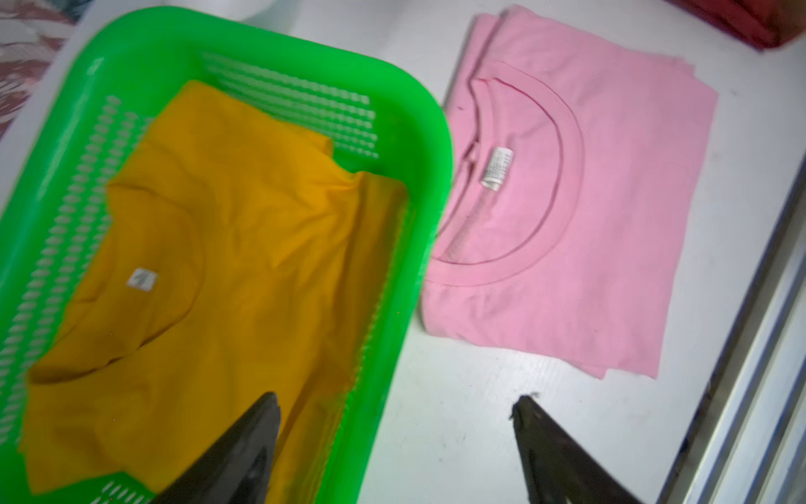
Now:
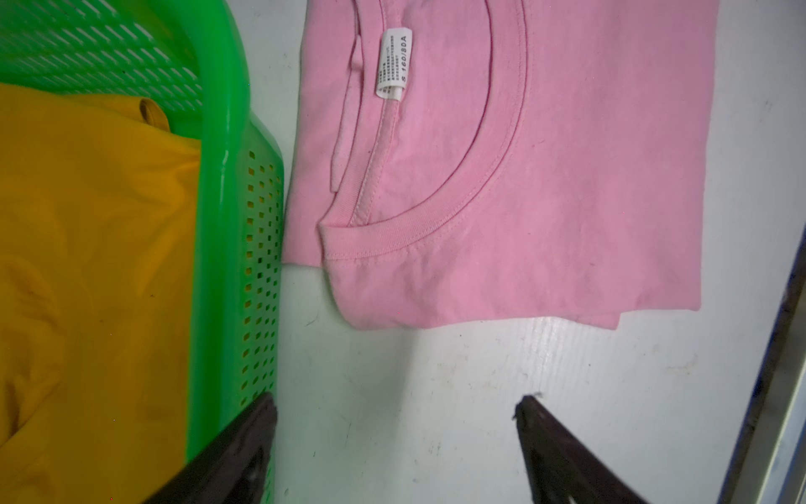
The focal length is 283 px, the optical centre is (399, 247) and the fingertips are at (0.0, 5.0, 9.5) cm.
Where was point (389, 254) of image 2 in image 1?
[465, 287]
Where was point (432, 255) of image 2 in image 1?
[493, 296]
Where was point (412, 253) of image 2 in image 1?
[480, 291]
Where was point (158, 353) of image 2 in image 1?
[274, 314]
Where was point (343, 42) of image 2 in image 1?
[462, 140]
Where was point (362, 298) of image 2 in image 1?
[441, 312]
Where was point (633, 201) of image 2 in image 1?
[627, 297]
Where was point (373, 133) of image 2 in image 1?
[472, 205]
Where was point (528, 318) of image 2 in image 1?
[546, 357]
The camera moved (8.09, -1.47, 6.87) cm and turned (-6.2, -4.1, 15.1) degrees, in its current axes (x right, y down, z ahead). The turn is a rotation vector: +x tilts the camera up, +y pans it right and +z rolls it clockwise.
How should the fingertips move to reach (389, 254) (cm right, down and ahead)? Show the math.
In image 1: (465, 287)
Lens distortion: small
Corrected for the turn = (465, 287) rotated by (6.2, 4.1, -15.1) degrees = (490, 235)
Parallax in x = 490 - 389 = 101 px
Pixels from centre = 490 - 399 = 91 px
Depth = (focal length * move right - pixels from centre * move ahead) / parallax = (283 * 8.09 - 91 * 6.87) / 101 = (2289.47 - 625.17) / 101 = 1664.3 / 101 = 16.5 cm
Right of the camera = (x - centre x) * depth / focal length = (389 - 399) * 16.5 / 283 = -0.6 cm
Down from the camera = (y - centre y) * depth / focal length = (254 - 247) * 16.5 / 283 = 0.4 cm
From the fingertips = (right, down, depth) - fingertips = (-0.6, 0.4, 16.5) - (0.0, 5.0, 9.5) = (-0.6, -4.6, 7.0) cm
Between the fingers? no
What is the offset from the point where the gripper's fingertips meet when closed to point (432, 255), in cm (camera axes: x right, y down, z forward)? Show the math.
In image 1: (493, 296)
Lens distortion: small
Corrected for the turn = (493, 296) rotated by (6.2, 4.1, -15.1) degrees = (521, 237)
Parallax in x = 521 - 432 = 89 px
Pixels from centre = 521 - 399 = 122 px
Depth = (focal length * move right - pixels from centre * move ahead) / parallax = (283 * 8.09 - 122 * 6.87) / 89 = (2289.47 - 838.14) / 89 = 1451.33 / 89 = 16.3 cm
Right of the camera = (x - centre x) * depth / focal length = (432 - 399) * 16.3 / 283 = 1.9 cm
Down from the camera = (y - centre y) * depth / focal length = (255 - 247) * 16.3 / 283 = 0.5 cm
From the fingertips = (right, down, depth) - fingertips = (1.9, 0.5, 16.3) - (0.0, 5.0, 9.5) = (1.9, -4.5, 6.8) cm
Between the fingers? no
